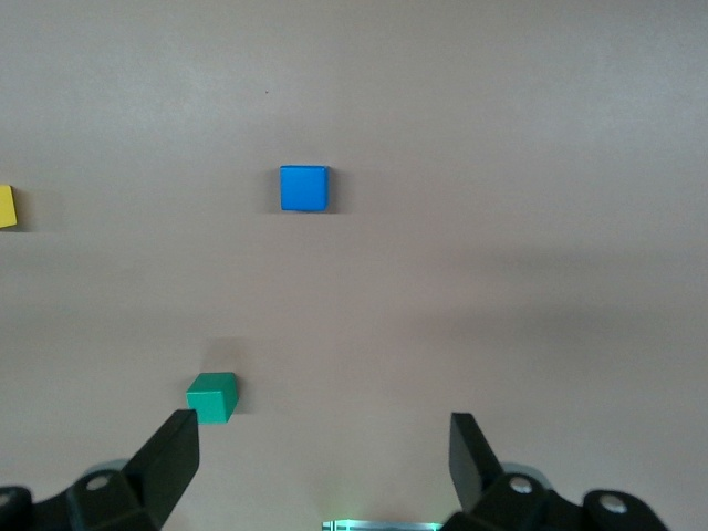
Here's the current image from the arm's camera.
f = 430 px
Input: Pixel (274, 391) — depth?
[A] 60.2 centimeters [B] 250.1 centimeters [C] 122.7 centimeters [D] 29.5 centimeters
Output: A
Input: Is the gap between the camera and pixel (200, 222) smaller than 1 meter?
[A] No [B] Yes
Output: B
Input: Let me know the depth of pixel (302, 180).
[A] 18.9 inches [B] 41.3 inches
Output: A
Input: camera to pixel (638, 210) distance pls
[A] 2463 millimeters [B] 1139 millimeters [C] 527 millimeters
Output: C
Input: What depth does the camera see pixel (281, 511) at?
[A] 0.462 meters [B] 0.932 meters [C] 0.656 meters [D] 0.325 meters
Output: C
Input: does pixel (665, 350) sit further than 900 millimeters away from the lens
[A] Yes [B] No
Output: B
